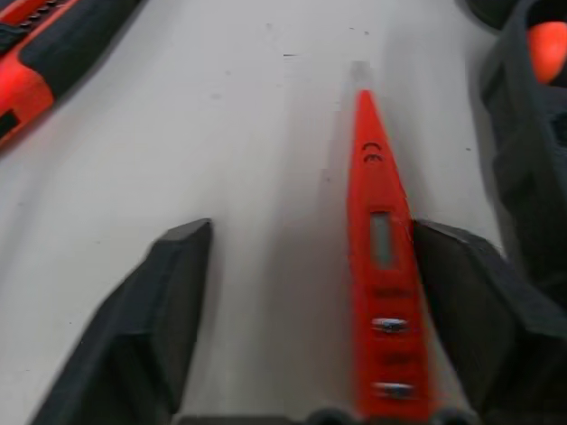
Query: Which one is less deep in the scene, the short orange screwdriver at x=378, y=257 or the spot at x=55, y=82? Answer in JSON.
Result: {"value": "short orange screwdriver at x=378, y=257"}
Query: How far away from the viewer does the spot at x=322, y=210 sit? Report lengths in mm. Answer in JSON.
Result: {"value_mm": 109}
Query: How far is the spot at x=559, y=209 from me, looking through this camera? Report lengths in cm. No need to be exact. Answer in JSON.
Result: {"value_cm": 9}
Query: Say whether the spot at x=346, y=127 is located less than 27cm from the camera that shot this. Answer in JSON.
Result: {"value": true}
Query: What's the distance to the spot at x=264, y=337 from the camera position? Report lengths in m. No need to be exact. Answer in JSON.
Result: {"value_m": 0.09}
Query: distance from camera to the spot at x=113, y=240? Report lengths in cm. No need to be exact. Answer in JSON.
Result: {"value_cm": 10}
